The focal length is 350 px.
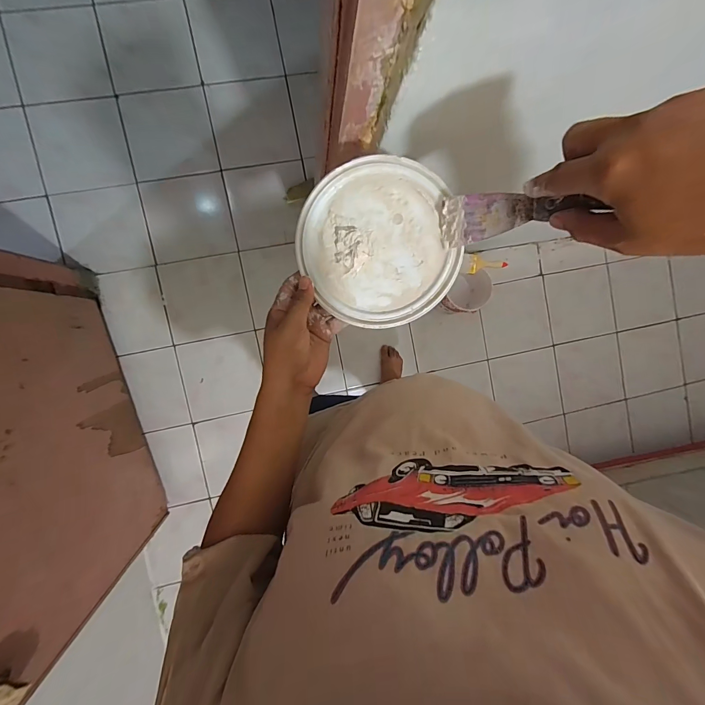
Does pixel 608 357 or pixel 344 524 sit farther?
pixel 608 357

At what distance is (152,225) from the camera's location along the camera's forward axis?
1346 millimetres

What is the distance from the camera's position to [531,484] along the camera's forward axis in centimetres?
27.8

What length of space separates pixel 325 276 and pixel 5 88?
5.591ft

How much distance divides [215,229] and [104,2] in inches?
34.88

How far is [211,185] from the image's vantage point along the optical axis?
135.8 centimetres

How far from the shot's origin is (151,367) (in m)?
1.35

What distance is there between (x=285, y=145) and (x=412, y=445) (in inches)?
56.57

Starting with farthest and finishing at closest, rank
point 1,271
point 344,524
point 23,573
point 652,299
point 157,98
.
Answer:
point 652,299 > point 157,98 > point 1,271 > point 23,573 > point 344,524

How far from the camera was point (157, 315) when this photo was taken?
4.388 ft

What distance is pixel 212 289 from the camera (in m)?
1.36

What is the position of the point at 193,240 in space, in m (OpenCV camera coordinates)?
(-0.605, -0.425, 1.349)

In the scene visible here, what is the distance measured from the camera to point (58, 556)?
0.82 metres

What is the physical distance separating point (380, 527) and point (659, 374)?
2114mm

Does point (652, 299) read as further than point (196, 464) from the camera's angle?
Yes

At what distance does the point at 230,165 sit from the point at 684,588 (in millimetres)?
1591

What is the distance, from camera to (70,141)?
1.29 m

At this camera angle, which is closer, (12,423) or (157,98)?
(12,423)

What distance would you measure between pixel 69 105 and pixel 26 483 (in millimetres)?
1331

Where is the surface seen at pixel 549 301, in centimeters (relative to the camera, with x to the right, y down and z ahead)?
(85.6, -22.4, 154.3)

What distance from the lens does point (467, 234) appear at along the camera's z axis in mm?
357

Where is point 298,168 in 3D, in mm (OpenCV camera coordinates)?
(-217, -740, 1428)

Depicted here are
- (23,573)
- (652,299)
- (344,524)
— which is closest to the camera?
(344,524)
